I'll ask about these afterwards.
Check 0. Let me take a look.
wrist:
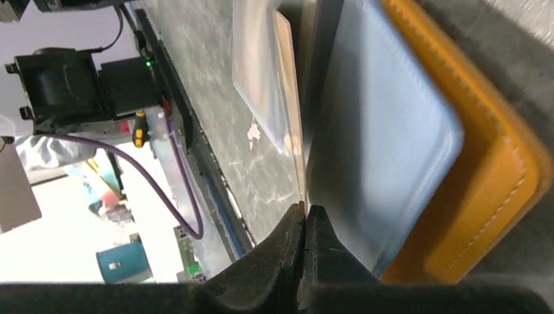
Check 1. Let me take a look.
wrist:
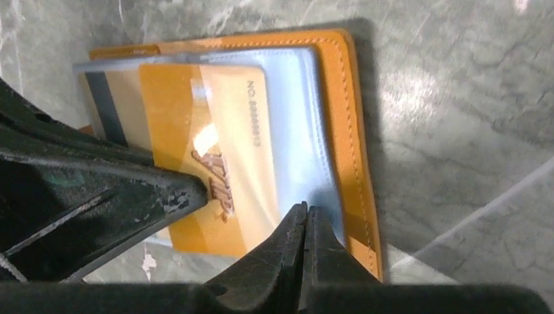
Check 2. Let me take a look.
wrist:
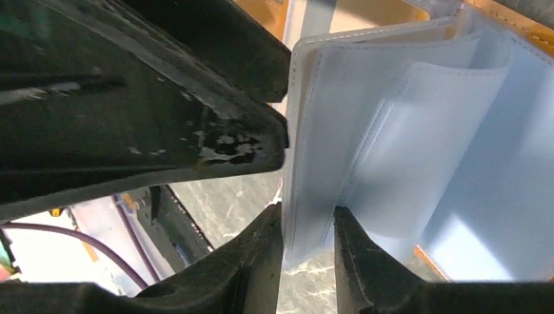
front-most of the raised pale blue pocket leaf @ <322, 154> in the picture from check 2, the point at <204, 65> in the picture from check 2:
the point at <204, 65> in the picture from check 2
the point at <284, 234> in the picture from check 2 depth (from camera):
134 millimetres
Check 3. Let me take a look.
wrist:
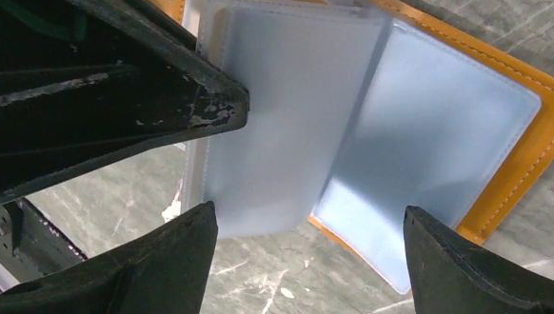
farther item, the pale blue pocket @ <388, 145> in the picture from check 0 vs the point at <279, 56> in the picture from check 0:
the point at <279, 56> in the picture from check 0
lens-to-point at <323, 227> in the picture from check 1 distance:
115 millimetres
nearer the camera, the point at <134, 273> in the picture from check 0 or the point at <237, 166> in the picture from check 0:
the point at <237, 166> in the picture from check 0
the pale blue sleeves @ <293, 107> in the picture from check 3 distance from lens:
137 millimetres
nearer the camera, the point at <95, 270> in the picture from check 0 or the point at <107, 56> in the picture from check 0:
the point at <107, 56> in the picture from check 0
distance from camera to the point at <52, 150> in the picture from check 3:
109 millimetres
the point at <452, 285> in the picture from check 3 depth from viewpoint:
86 millimetres
